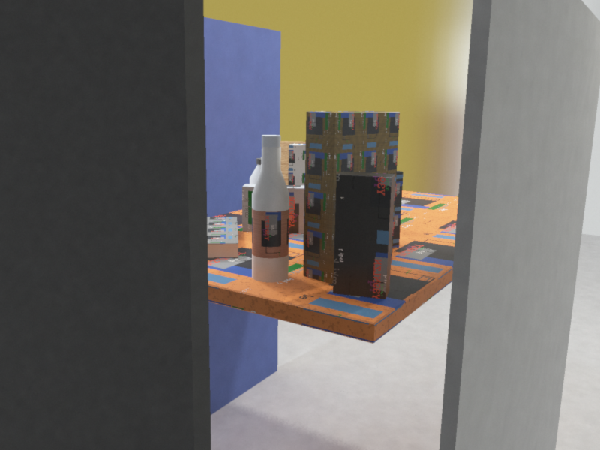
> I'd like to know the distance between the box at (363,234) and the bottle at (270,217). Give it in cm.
Straight line: 15.3 cm.
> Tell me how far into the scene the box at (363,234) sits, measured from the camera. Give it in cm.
Roughly 85.1 cm.
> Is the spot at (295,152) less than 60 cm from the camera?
nope
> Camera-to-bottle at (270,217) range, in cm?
91.0 cm from the camera.
